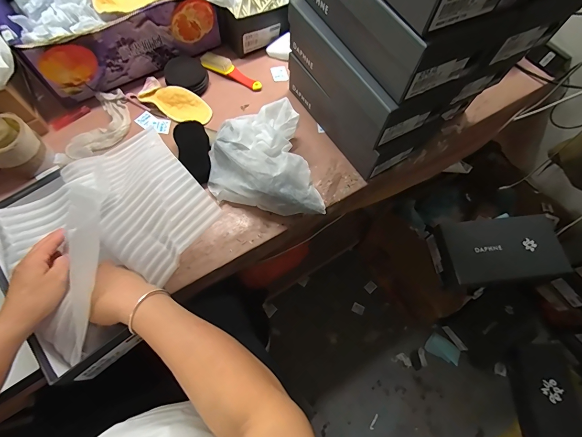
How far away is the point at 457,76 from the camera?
463 mm

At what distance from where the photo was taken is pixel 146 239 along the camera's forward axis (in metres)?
0.429

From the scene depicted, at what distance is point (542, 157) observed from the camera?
89.0 centimetres

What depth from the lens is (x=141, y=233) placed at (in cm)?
43.4

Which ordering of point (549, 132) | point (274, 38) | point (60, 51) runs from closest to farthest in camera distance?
point (60, 51)
point (274, 38)
point (549, 132)

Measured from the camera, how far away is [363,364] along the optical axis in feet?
3.656

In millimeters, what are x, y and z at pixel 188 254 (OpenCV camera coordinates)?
(-178, 62, 540)

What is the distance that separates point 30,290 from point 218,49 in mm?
632

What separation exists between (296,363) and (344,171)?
2.673 ft

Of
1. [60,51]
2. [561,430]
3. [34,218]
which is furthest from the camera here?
[561,430]

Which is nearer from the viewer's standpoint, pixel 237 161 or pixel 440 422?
pixel 237 161

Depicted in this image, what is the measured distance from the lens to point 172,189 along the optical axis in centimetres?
43.4

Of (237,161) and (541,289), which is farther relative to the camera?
(541,289)

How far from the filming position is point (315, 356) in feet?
3.752

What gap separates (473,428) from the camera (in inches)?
40.92

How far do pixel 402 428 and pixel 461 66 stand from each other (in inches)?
43.34

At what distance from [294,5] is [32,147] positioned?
1.748 feet

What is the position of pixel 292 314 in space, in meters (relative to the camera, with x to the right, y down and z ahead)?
(0.005, 0.374, 1.197)

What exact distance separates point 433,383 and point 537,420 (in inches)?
12.82

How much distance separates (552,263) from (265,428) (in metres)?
0.832

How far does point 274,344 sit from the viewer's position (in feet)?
3.820

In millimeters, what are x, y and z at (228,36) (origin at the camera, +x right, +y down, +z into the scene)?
(-145, -424, 718)

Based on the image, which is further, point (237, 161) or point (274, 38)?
point (274, 38)
